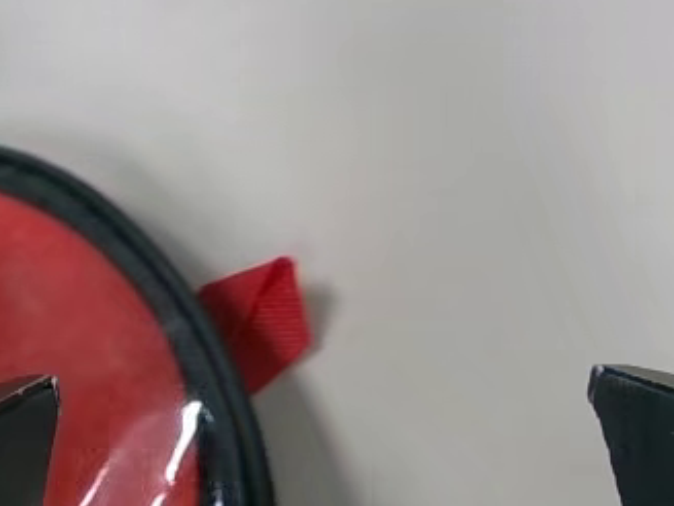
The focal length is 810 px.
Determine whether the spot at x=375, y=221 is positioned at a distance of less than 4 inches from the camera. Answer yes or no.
no
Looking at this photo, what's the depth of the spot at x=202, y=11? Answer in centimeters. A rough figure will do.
21 centimeters
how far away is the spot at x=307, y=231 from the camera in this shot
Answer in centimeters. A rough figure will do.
18 centimeters
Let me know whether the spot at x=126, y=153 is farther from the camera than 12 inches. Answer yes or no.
no
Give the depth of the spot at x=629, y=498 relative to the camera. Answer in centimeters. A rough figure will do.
10 centimeters
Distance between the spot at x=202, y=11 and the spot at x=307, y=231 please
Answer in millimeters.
68 millimeters
